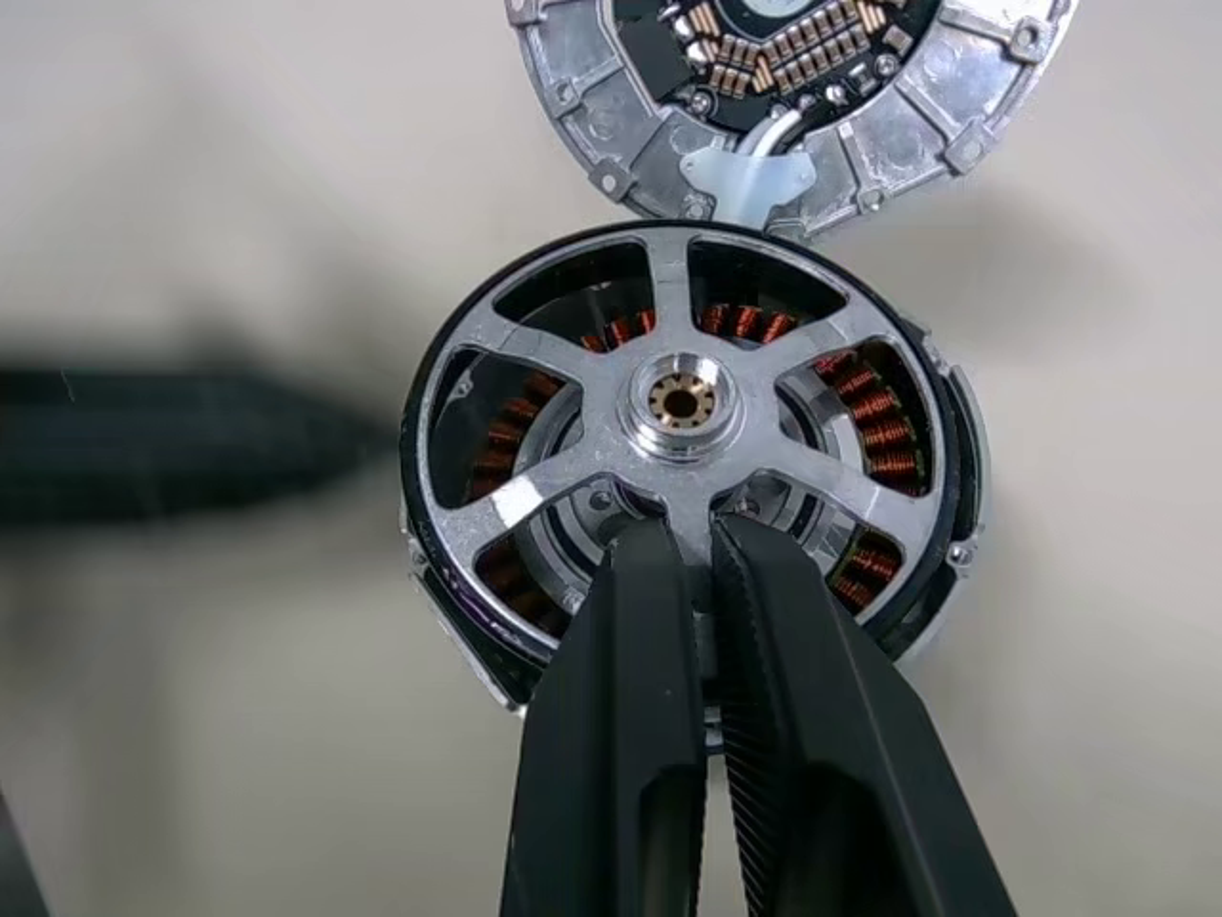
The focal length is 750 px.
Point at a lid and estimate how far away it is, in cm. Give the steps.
Location: (774, 115)
Opposite edges: (554, 122), (1007, 122)
Apparent span = 1007 - 554 = 453 px
Real span ≈ 7.2 cm
Distance = focal length · real span / apparent span = 750 · 7.2 / 453 = 11.9 cm
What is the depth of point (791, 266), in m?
0.106
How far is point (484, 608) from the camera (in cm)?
9.2
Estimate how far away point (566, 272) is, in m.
0.108
